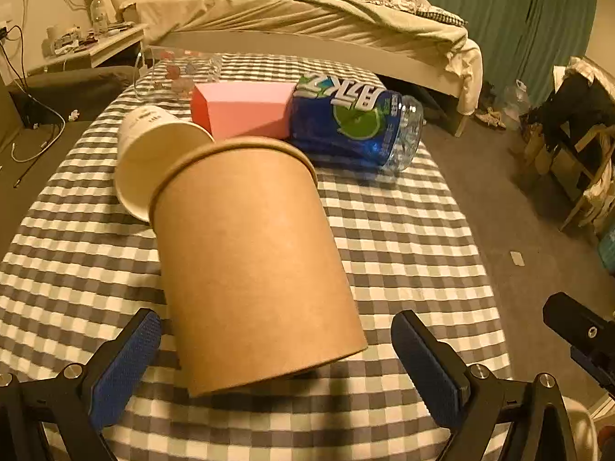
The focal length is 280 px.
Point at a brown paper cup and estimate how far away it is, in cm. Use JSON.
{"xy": [249, 266], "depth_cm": 9.1}
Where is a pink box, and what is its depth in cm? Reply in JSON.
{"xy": [244, 111], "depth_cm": 20.3}
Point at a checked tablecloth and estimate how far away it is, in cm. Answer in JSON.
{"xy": [401, 238], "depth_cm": 19.5}
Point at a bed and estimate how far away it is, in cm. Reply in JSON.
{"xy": [309, 19], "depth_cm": 103.7}
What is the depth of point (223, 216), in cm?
9.8
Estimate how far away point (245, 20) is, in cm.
106.3
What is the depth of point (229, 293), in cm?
8.8
